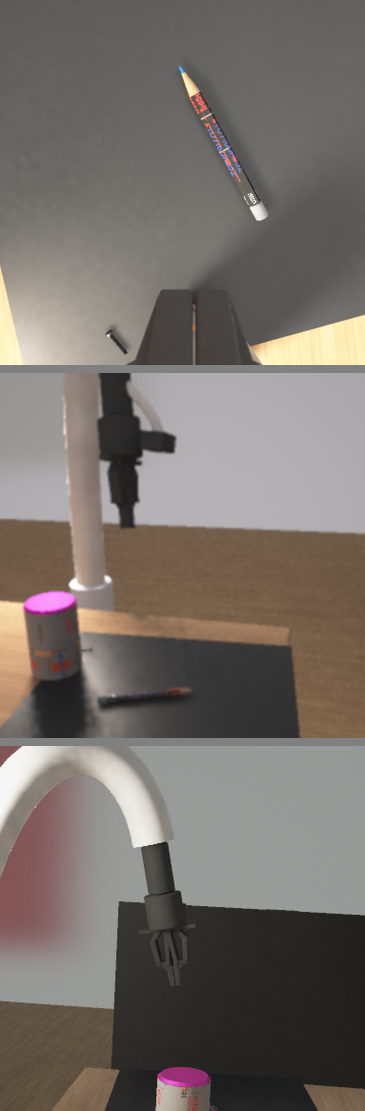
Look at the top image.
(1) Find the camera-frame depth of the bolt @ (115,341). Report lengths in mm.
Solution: 312 mm
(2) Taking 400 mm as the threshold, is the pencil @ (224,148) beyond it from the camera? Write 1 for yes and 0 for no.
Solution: 0
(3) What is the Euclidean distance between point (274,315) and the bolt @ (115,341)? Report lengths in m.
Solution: 0.127 m
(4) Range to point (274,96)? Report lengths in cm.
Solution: 32.5 cm
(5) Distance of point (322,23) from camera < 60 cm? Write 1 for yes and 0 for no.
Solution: 1
